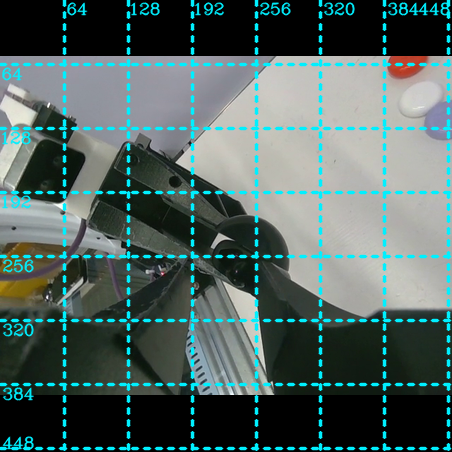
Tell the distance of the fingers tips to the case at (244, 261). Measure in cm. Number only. 1.1
